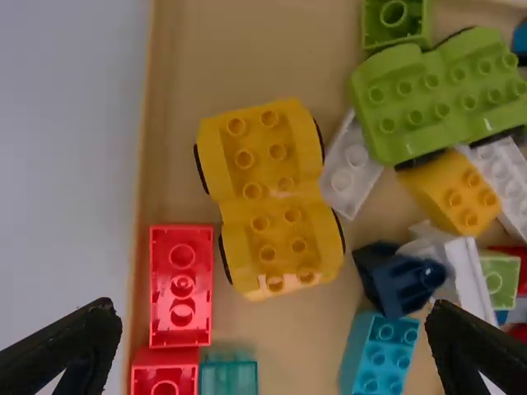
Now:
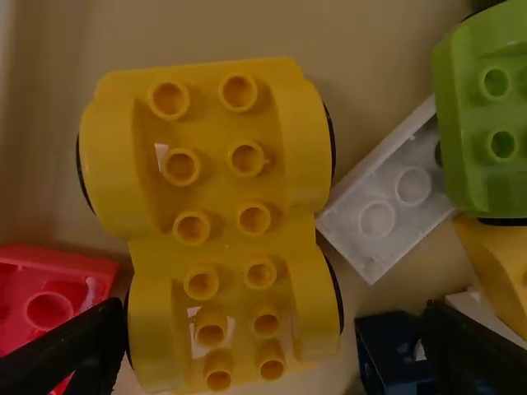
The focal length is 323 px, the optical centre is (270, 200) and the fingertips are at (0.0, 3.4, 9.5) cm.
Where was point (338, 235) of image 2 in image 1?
[323, 193]
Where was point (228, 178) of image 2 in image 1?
[268, 163]
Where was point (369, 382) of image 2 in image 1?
[369, 290]
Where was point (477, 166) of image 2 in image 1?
[379, 138]
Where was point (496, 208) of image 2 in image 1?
[395, 157]
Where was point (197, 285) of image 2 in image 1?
[257, 224]
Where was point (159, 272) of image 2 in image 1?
[236, 219]
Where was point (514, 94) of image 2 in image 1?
[388, 99]
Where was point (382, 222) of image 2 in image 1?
[346, 180]
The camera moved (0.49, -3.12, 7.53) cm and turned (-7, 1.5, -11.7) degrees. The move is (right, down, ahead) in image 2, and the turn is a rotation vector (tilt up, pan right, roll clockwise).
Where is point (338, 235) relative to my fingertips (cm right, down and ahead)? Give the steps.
Same point in image 1: (323, 193)
Lens distortion: small
Corrected for the turn = (323, 193) rotated by (7, -1.5, 11.7) degrees = (319, 164)
Shift in y = 164 - 235 = -71 px
Pixels from centre = 164 - 200 = -36 px
Depth = (focal length * move down - pixels from centre * move ahead) / shift = (323 * (-3.12) - (-36) * 7.53) / (-71) = (-1007.76 - (-271.08)) / (-71) = -736.68 / (-71) = 10.4 cm
Right of the camera = (x - centre x) * depth / focal length = (338 - 270) * 10.4 / 323 = 2.2 cm
Down from the camera = (y - centre y) * depth / focal length = (235 - 200) * 10.4 / 323 = 1.1 cm
From the fingertips = (right, down, depth) - fingertips = (2.2, 1.1, 10.4) - (0.0, 3.4, 9.5) = (2.2, -2.3, 0.9) cm
Is that point where the fingertips would close? no
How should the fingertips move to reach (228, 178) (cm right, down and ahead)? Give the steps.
Same point in image 1: (268, 163)
Lens distortion: small
Corrected for the turn = (268, 163) rotated by (7, -1.5, 11.7) degrees = (271, 122)
Shift in y = 122 - 178 = -56 px
Pixels from centre = 122 - 200 = -78 px
Depth = (focal length * move down - pixels from centre * move ahead) / shift = (323 * (-3.12) - (-78) * 7.53) / (-56) = (-1007.76 - (-587.34)) / (-56) = -420.42 / (-56) = 7.5 cm
Right of the camera = (x - centre x) * depth / focal length = (228 - 270) * 7.5 / 323 = -1.0 cm
Down from the camera = (y - centre y) * depth / focal length = (178 - 200) * 7.5 / 323 = -0.5 cm
From the fingertips = (right, down, depth) - fingertips = (-1.0, -0.5, 7.5) - (0.0, 3.4, 9.5) = (-1.0, -3.9, -2.0) cm
Is that point where the fingertips would close? no
